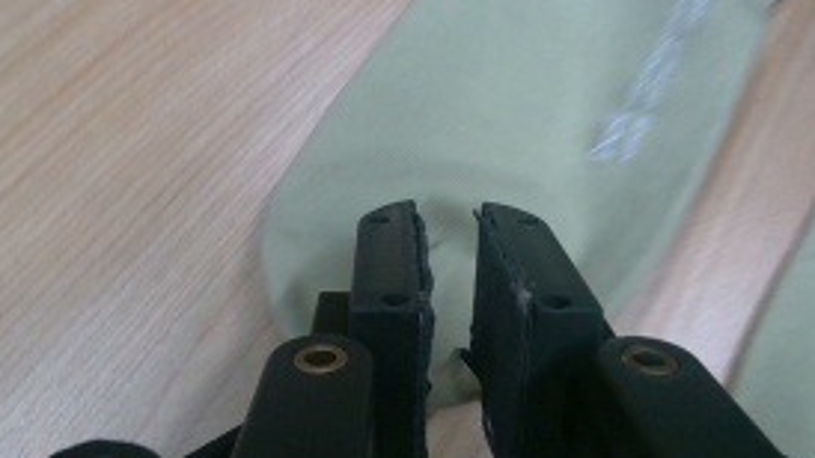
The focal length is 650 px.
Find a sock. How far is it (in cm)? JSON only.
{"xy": [542, 93], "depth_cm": 14.7}
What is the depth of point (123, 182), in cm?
13.5
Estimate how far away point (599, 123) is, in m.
0.145
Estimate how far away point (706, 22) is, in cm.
15.6
